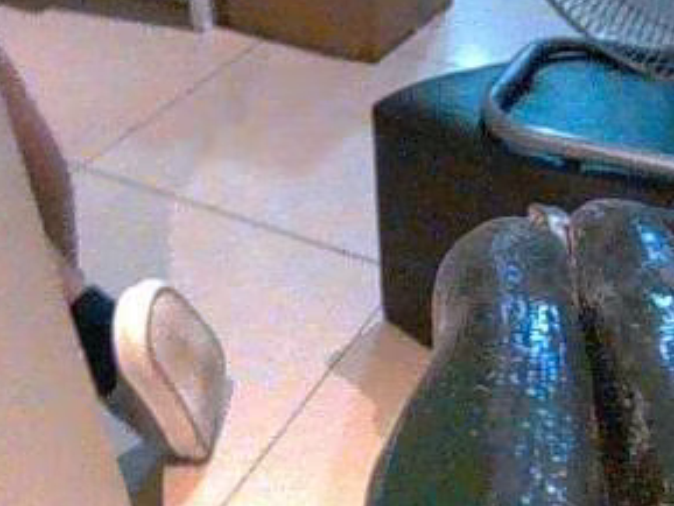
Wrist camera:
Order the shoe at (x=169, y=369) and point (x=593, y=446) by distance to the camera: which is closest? point (x=593, y=446)
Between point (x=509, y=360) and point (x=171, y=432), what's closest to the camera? point (x=509, y=360)
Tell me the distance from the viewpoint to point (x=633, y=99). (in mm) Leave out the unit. 838
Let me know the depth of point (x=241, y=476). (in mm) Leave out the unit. 924
